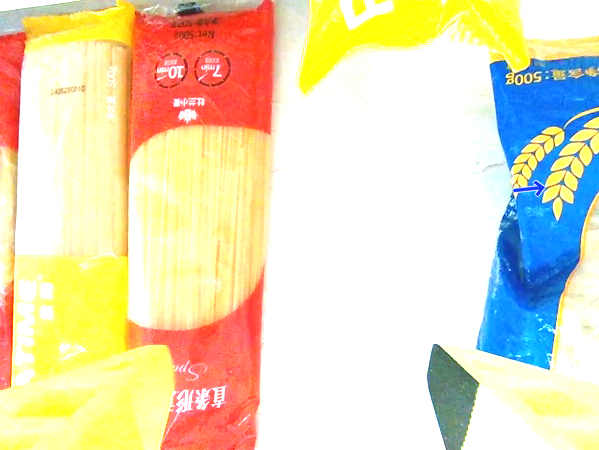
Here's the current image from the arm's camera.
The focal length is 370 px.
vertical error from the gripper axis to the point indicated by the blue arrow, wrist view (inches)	up by 0.8
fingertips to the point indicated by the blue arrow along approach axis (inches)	3.0
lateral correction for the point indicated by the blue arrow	right
